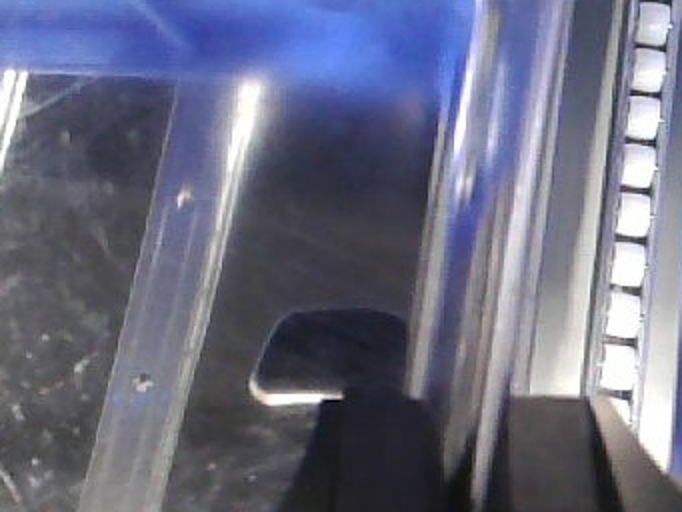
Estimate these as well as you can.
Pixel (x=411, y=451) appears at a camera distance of 4 inches.
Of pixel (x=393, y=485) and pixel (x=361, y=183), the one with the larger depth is pixel (x=361, y=183).
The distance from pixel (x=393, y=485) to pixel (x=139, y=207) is 6 inches.
